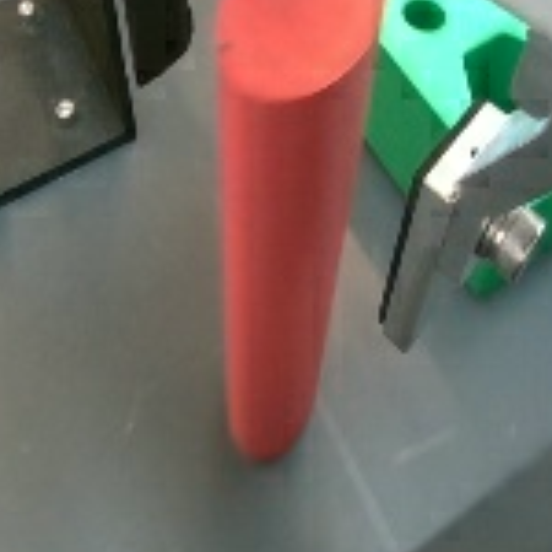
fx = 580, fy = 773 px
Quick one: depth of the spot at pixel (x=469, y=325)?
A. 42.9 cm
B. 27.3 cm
B.
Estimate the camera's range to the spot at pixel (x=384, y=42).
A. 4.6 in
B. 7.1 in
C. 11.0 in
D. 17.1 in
C.
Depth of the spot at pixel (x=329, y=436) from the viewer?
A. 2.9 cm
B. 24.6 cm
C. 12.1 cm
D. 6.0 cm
B.
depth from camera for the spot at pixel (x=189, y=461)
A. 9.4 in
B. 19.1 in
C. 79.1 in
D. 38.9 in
A.
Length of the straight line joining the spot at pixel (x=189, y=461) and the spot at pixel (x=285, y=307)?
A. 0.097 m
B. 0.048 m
A.
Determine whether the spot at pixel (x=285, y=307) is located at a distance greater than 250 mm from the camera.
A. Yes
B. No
B.
